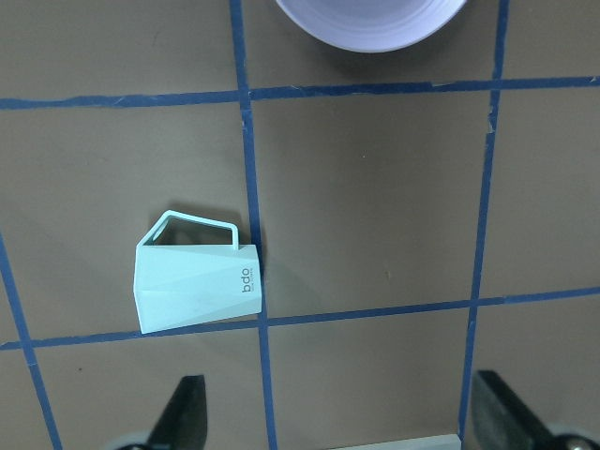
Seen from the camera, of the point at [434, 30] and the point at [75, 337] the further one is the point at [75, 337].
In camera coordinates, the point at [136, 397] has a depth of 48 centimeters.
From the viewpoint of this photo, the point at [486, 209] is 46 centimeters away.
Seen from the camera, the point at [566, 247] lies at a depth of 49 centimeters.
